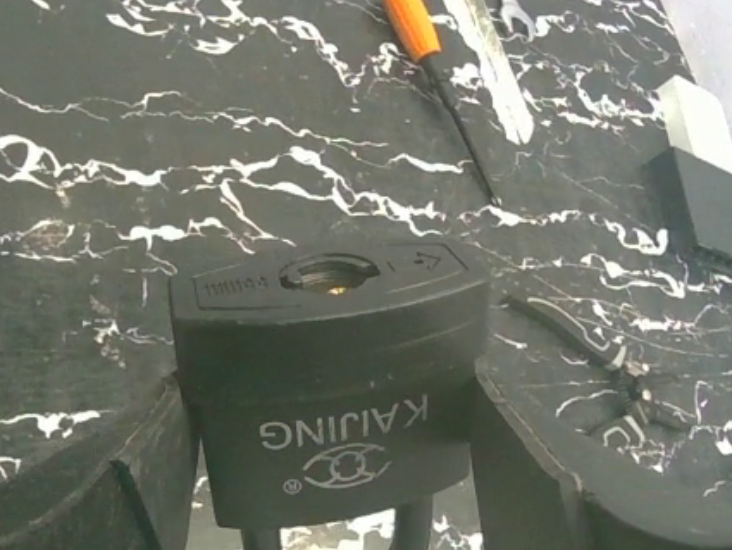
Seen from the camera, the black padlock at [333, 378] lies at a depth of 5 inches.
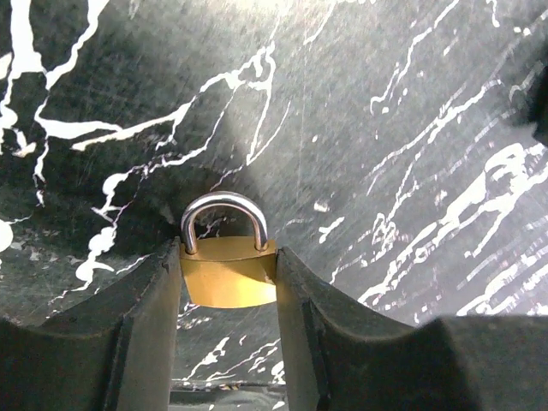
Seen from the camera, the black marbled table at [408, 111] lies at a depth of 6 inches.
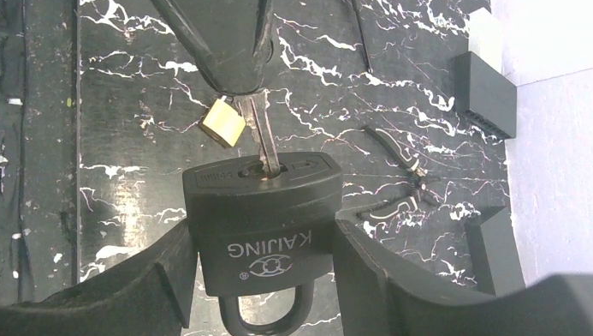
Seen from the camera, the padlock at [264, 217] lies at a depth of 5 inches.
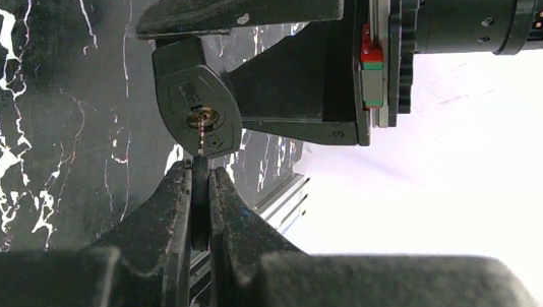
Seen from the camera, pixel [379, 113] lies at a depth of 8 inches.
